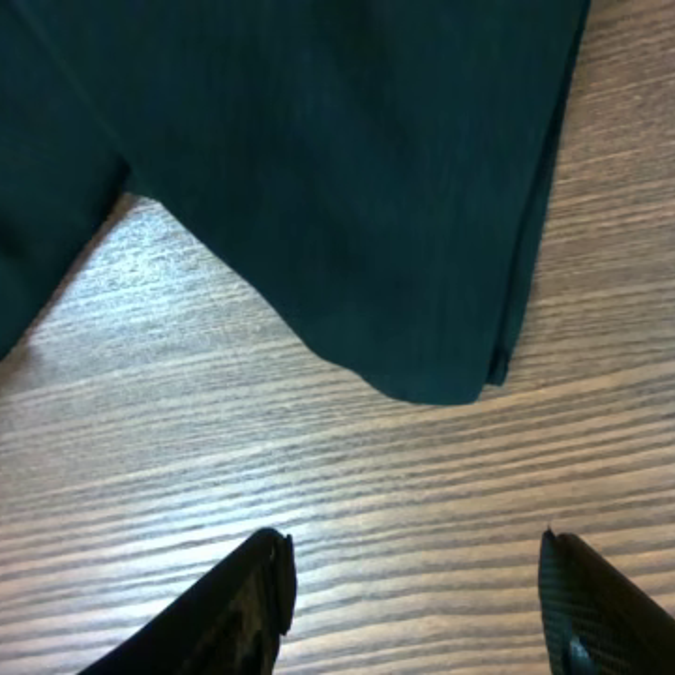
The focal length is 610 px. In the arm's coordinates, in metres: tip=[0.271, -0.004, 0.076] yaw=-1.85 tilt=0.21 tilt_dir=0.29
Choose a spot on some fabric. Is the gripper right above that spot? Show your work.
Fabric: pixel (332, 128)
Where the gripper would land: (452, 382)
Offset right in the image ~ -0.034 m
Offset up in the image ~ 0.070 m
Image right, in the arm's axes = (cos(yaw), sin(yaw)) = (cos(-1.85), sin(-1.85)) = (-0.276, -0.961)
Image up, in the arm's axes = (-sin(yaw), cos(yaw)) = (0.961, -0.276)
Move = offset right * image right + offset up * image up = -0.034 * (-0.276, -0.961) + 0.070 * (0.961, -0.276) = (0.077, 0.013) m
Target = tip + move = (0.271, -0.004) + (0.077, 0.013) = (0.348, 0.009) m
Length of the move = sqrt(0.077**2 + 0.013**2) = 0.078 m
Lined up (within 0.02 m)? 0.078 >= 0.02, so no
